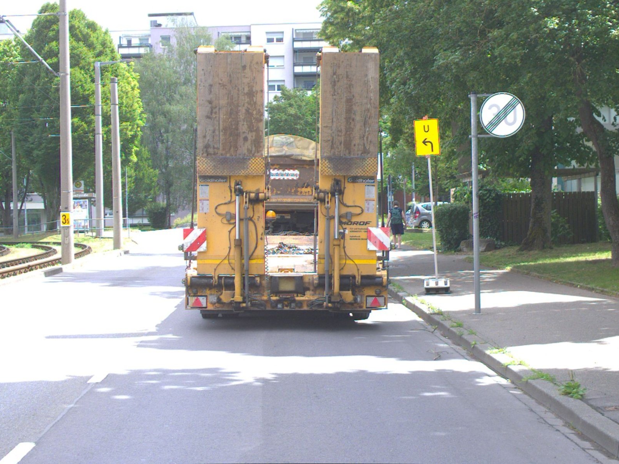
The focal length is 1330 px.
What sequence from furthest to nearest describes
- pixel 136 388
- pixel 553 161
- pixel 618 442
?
pixel 553 161
pixel 136 388
pixel 618 442

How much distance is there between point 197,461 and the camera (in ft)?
26.5

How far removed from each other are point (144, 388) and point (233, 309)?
482cm

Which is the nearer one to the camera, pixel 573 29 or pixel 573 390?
pixel 573 390

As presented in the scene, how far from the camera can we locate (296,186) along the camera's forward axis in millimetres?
27029

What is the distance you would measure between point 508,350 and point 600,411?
4119 mm

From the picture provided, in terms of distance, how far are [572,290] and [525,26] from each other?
15.6 ft

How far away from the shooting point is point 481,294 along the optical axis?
72.9 feet

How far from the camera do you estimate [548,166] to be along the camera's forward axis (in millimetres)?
33958

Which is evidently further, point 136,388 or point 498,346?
point 498,346

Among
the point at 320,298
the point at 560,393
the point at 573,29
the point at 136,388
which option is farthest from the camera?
the point at 573,29

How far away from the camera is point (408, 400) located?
1070cm

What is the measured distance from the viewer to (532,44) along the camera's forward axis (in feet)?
81.6

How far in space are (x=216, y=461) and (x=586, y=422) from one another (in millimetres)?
2806

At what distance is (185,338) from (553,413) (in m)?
6.56

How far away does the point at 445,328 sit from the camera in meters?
17.4

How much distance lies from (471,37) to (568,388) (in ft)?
50.1

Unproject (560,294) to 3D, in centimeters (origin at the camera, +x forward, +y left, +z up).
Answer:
(2095, -397, -99)

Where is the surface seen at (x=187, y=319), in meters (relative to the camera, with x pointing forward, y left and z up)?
(18.39, 1.69, -1.21)

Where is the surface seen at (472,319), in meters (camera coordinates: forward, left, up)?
(17.44, -2.15, -1.14)

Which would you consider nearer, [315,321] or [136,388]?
[136,388]

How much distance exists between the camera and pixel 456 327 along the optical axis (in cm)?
1654

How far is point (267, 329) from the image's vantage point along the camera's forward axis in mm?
16896
